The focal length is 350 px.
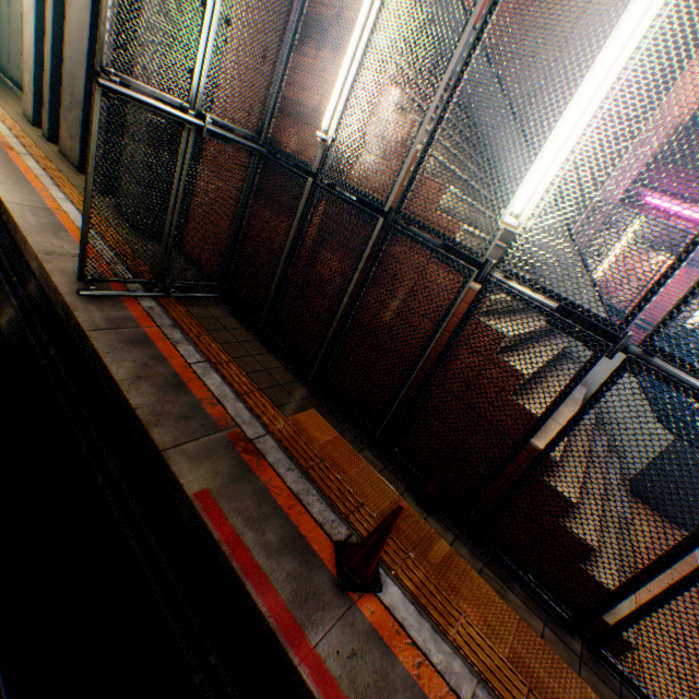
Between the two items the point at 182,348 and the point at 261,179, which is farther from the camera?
the point at 261,179

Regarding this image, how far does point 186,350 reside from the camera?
4551 millimetres

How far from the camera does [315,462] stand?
3822 mm

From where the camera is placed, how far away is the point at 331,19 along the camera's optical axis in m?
4.12

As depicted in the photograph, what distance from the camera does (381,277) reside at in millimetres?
4387

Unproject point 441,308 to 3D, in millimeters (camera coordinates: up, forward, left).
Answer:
(431, 3674, -970)

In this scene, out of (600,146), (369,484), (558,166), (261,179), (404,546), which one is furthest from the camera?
(600,146)

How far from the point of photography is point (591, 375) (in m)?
6.48

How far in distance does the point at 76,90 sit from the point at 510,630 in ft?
41.7

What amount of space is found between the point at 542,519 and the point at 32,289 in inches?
292

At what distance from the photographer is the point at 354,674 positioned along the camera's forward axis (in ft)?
7.80

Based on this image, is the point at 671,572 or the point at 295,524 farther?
the point at 671,572

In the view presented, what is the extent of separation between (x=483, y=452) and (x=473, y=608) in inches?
53.9

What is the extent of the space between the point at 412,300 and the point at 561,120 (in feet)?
6.84

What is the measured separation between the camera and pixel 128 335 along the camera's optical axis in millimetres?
4336

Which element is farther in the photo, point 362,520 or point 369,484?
point 369,484

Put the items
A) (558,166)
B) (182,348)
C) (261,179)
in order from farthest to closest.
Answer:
1. (261,179)
2. (182,348)
3. (558,166)

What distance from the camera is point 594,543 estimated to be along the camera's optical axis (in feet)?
11.0

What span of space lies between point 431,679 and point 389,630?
0.40 meters

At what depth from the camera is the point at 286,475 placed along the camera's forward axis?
3525mm

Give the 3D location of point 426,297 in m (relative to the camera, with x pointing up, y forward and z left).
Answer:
(0.56, 3.77, -0.83)

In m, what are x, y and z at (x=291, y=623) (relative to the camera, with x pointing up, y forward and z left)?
(-1.94, 2.48, 0.41)

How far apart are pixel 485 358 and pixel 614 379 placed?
1.13 metres
